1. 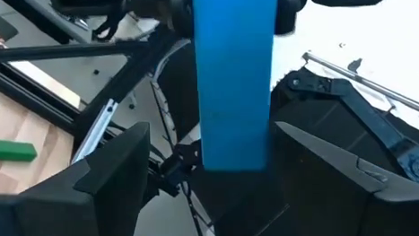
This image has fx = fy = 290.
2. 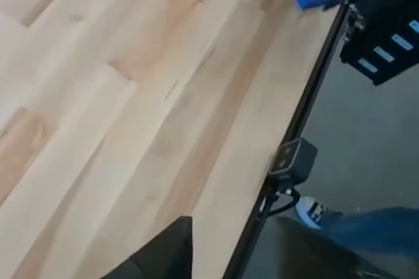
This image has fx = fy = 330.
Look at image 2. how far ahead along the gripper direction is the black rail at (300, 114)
35.4 centimeters
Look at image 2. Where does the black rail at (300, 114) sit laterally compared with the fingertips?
Right 11.9 centimeters
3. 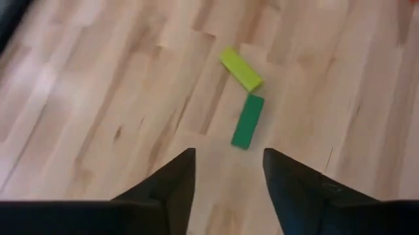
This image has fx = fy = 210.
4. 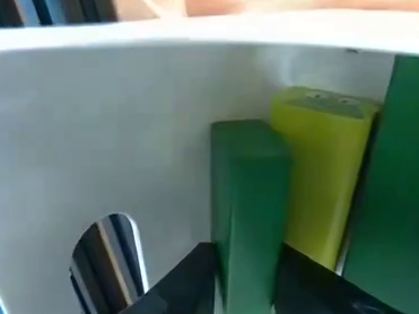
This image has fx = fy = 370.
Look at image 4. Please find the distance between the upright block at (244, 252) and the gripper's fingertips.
2.1 centimeters
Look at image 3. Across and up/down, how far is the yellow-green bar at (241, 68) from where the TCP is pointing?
Right 3.3 centimeters / up 2.0 centimeters
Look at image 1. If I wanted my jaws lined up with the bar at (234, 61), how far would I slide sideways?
Right 0.5 centimeters
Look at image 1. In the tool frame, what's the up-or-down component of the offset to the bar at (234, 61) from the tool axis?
Up 3.1 centimeters
